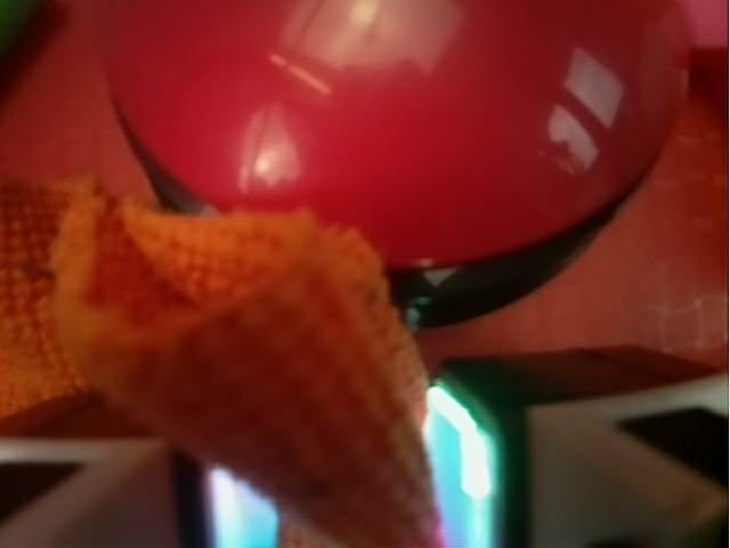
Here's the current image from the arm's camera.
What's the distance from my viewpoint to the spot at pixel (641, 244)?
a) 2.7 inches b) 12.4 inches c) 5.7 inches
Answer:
a) 2.7 inches
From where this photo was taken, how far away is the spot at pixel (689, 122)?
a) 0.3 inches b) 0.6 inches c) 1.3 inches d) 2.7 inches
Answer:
d) 2.7 inches
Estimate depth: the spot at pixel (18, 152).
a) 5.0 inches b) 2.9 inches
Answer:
b) 2.9 inches
